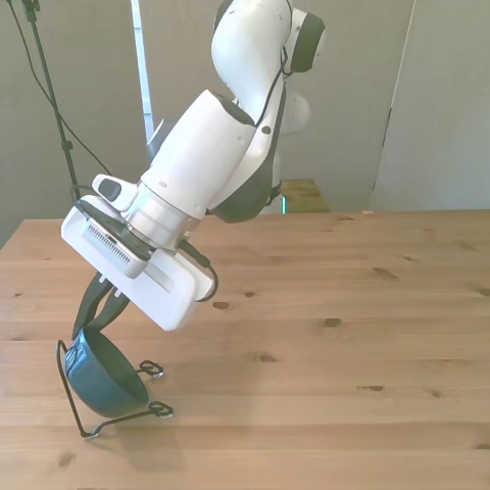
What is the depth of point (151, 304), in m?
0.455
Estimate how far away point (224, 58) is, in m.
0.604
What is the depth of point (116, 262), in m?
0.474
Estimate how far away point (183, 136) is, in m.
0.419
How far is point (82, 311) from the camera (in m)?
0.499
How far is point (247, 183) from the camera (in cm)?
51.8
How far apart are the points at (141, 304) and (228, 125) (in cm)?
22.2
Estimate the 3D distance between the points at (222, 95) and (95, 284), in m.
0.267
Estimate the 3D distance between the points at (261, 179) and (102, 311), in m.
0.265
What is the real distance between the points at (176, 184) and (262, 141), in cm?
20.1
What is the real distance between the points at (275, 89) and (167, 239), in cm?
30.9
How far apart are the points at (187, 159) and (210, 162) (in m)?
0.025
